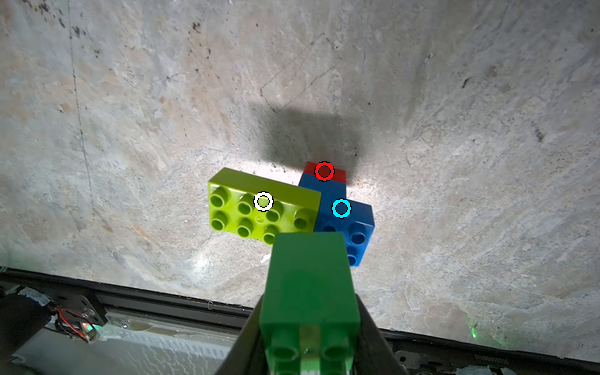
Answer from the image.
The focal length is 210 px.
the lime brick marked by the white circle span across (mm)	34
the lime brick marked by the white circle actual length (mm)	60
